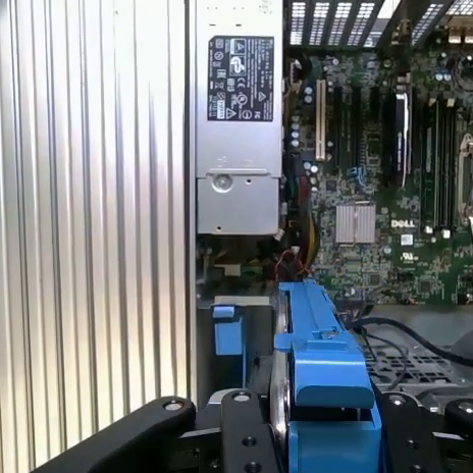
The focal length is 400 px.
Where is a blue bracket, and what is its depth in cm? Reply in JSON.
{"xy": [325, 378], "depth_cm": 9.2}
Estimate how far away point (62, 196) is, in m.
0.474
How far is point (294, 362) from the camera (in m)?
0.097
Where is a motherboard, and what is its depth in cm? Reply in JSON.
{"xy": [429, 185], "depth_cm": 44.9}
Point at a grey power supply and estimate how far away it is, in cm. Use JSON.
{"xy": [239, 123], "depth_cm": 30.5}
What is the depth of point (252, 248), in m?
0.402
